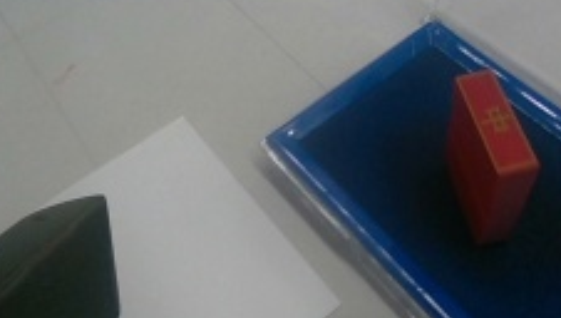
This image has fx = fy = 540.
Operator: I need to know: is the small red block over 9 centimeters from the camera? Answer yes or no.
Robot: yes
Operator: blue tray visible? Answer yes or no.
Robot: yes
